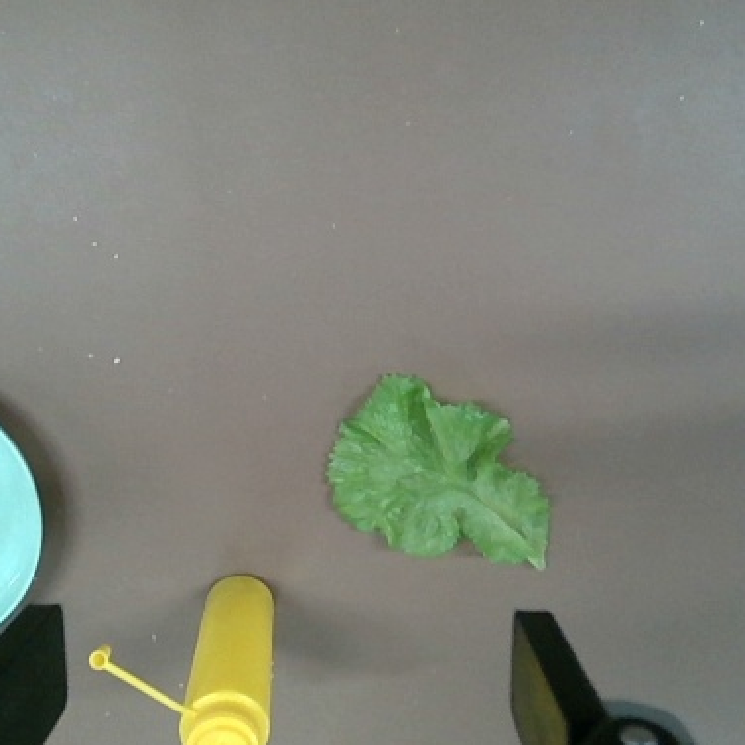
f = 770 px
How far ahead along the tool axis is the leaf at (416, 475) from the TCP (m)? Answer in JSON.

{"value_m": 0.344}

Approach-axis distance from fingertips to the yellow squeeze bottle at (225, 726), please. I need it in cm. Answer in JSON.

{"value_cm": 21.2}

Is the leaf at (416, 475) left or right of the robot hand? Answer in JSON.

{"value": "right"}

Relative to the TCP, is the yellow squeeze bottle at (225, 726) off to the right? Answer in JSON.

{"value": false}

